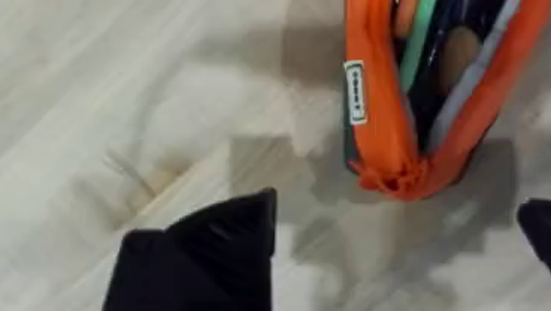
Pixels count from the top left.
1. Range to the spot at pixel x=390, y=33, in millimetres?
306 millimetres.
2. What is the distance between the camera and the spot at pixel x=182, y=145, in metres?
0.371 metres.
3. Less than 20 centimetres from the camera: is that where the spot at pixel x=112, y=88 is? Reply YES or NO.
NO.
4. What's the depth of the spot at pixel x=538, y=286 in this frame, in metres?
0.367 metres.
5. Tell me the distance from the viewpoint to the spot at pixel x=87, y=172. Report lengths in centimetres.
37.5 centimetres.
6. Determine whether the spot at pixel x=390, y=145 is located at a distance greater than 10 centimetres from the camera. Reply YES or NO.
YES.
